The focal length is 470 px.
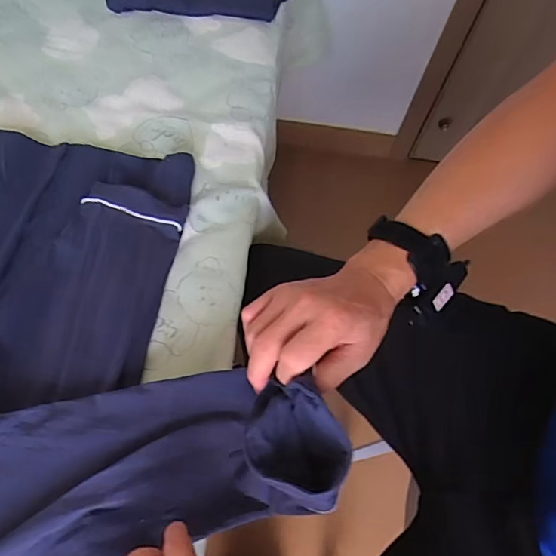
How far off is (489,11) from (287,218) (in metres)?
0.753

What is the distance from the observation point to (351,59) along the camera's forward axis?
1310 millimetres

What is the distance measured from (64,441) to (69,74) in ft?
1.980

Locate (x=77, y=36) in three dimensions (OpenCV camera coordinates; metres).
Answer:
(-0.337, -0.398, 0.790)

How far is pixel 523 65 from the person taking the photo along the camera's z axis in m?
1.515

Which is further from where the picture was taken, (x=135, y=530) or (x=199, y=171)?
(x=199, y=171)

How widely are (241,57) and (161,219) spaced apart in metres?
0.373

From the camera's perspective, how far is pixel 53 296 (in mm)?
502

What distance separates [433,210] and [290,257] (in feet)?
0.761

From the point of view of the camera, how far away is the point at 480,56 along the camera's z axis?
4.746 ft

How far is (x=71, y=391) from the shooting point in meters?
0.440

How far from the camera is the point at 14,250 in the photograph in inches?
20.62

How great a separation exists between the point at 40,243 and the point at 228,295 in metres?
0.232

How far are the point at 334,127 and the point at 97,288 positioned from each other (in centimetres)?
117.6

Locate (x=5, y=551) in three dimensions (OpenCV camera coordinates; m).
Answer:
(-0.222, 0.223, 0.341)

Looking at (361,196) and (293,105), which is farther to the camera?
(361,196)

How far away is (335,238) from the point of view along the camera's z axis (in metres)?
1.727

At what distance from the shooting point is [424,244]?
430mm

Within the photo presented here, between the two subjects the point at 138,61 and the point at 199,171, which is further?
the point at 138,61

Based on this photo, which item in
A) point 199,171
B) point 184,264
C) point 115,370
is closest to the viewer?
point 115,370

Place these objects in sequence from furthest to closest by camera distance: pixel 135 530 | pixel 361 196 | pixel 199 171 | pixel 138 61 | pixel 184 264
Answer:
pixel 361 196 > pixel 138 61 > pixel 199 171 > pixel 184 264 > pixel 135 530

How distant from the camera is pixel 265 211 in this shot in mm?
673

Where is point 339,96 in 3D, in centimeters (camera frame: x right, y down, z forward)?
(16.3, -50.4, 142.4)
